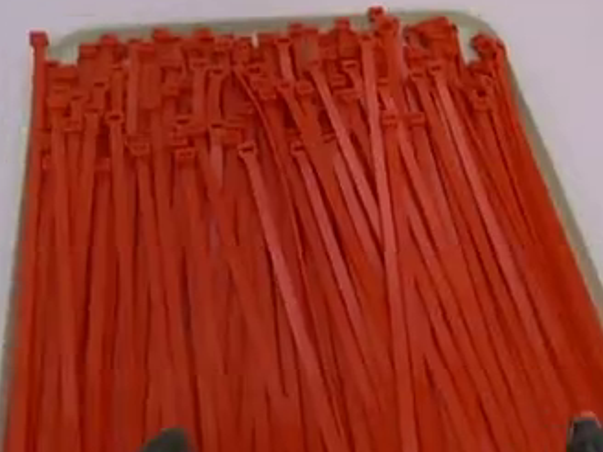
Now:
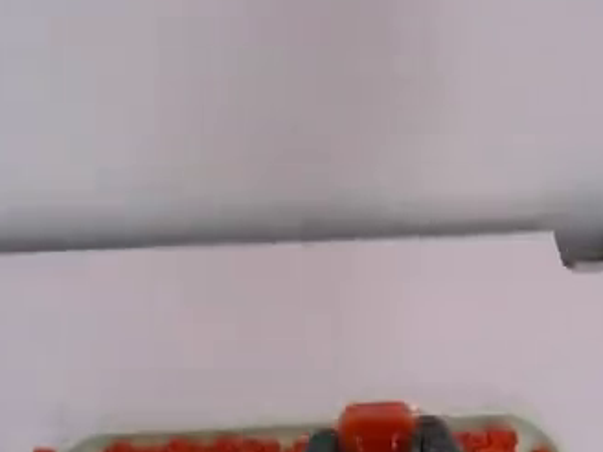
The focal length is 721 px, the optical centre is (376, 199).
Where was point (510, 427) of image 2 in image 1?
[451, 23]
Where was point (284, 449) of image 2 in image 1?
[255, 38]
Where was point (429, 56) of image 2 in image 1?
out of view
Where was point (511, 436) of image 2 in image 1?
[453, 29]
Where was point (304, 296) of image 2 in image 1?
out of view
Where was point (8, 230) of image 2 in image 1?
out of view
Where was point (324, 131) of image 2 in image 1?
out of view
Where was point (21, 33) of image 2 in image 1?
out of view
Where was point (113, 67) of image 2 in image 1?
out of view
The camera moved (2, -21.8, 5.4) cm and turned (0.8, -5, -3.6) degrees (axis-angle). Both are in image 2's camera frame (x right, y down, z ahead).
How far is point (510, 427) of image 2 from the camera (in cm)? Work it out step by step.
Same point in image 1: (451, 23)
Lens distortion: small
Without the rotation = (451, 23) rotated by (-0.8, 5, 3.6) degrees = (526, 38)
Shift in y = 38 - 427 = -389 px
Pixels from centre = 38 - 199 = -161 px
Depth = (focal length · move down - pixels from centre · move ahead) / shift = (721 · (-21.8) - (-161) · 5.4) / (-389) = (-15717.8 - (-869.4)) / (-389) = -14848.4 / (-389) = 38.2 cm
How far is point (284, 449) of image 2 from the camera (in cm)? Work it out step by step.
Same point in image 1: (255, 38)
Lens distortion: small
Without the rotation = (255, 38) rotated by (-0.8, 5, 3.6) degrees = (329, 45)
Shift in y = 45 - 449 = -404 px
Pixels from centre = 45 - 199 = -154 px
Depth = (focal length · move down - pixels from centre · move ahead) / shift = (721 · (-21.8) - (-154) · 5.4) / (-404) = (-15717.8 - (-831.6)) / (-404) = -14886.2 / (-404) = 36.8 cm
